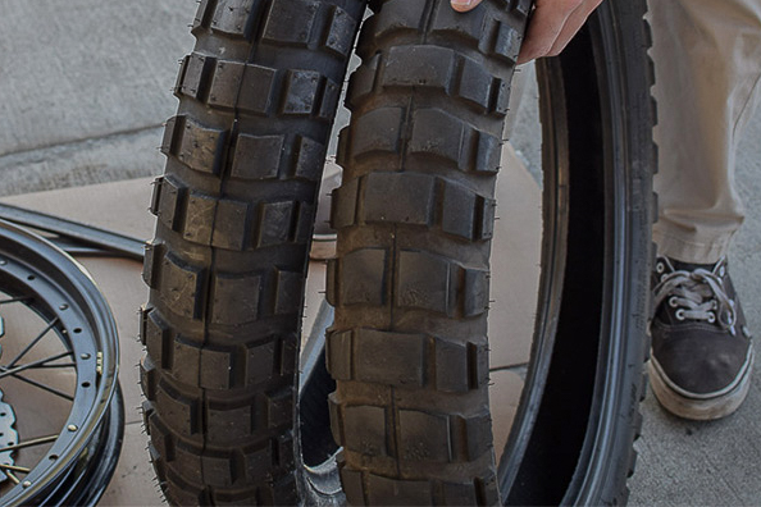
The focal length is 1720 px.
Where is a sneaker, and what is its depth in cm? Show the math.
Position in the image: (698, 341)
Edge pixels: (688, 264), (707, 419)
Apparent span = √((707 − 688)² + (419 − 264)²) = 156 px
True span ≈ 17.3 cm
Depth = focal length × true span ÷ apparent span = 1720 × 17.3 ÷ 156 = 190.7 cm
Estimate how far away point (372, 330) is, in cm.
137.7
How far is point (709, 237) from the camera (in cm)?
189.6
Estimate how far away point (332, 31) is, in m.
1.447
